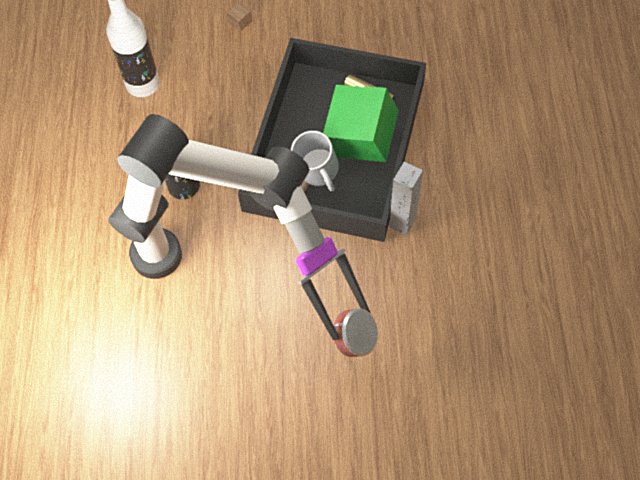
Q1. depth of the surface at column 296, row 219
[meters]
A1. 1.59 m

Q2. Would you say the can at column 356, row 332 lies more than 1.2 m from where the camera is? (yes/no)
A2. yes

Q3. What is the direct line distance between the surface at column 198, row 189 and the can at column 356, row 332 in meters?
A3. 0.50 m

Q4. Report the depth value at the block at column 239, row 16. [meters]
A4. 2.08 m

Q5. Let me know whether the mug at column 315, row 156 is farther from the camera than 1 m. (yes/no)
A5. yes

